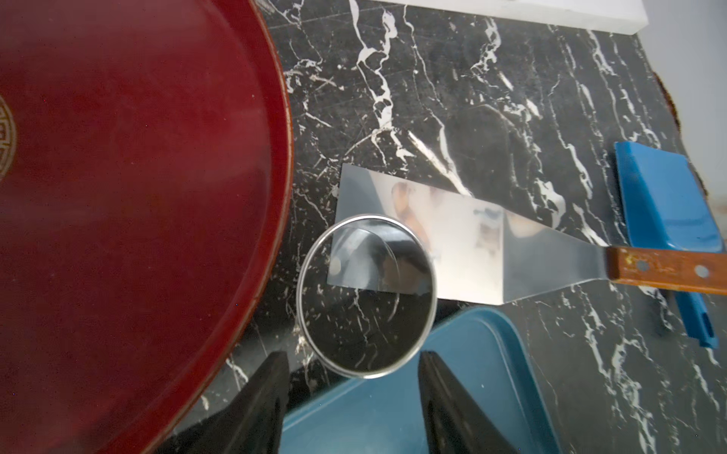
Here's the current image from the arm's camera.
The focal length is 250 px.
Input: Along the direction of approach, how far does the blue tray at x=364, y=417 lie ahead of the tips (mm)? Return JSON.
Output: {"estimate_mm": 18}
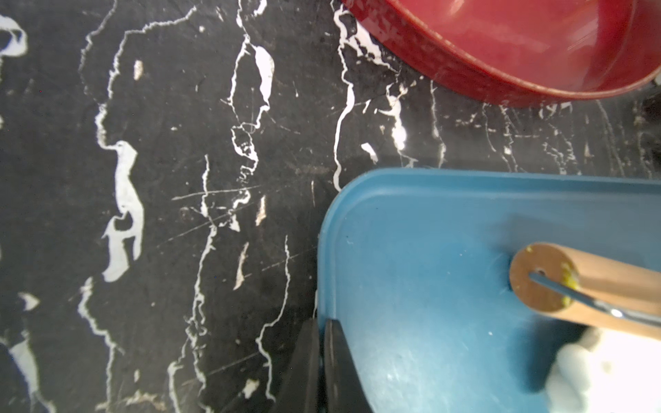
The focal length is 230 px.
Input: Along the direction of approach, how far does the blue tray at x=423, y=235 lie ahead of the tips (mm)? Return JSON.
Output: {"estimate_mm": 28}
